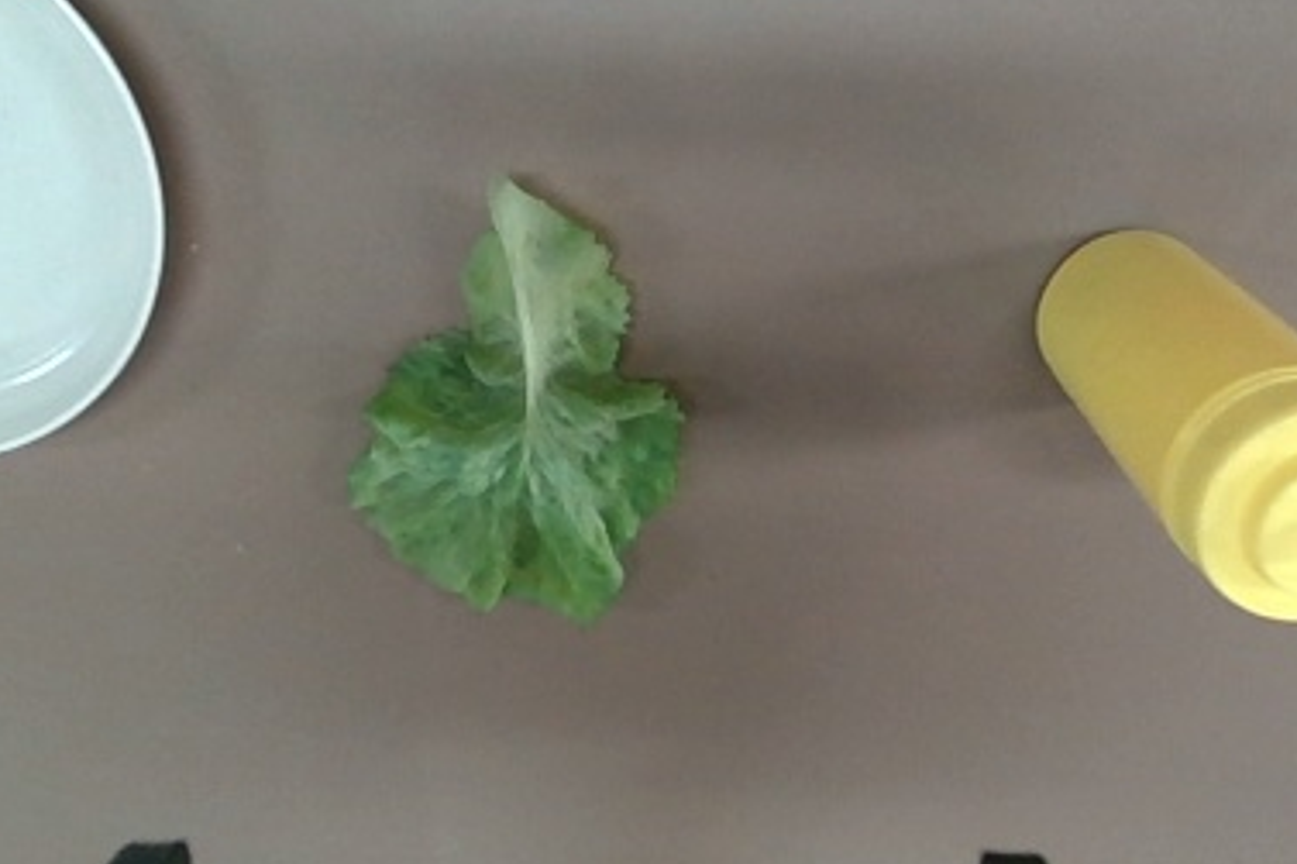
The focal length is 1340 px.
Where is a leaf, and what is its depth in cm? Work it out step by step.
Position in the image: (521, 462)
Endpoints: (414, 347), (670, 496)
Size in pixels = sqrt((670 - 414)^2 + (496 - 347)^2) = 296 px
Real size ≈ 11.0 cm
Distance from the camera = focal length * real size / size in pixels = 1340 * 11.0 / 296 = 49.8 cm
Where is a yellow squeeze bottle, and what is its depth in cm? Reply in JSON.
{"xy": [1284, 480], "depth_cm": 32.3}
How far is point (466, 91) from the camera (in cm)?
45.3
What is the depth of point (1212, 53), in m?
0.45
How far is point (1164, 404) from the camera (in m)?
0.36
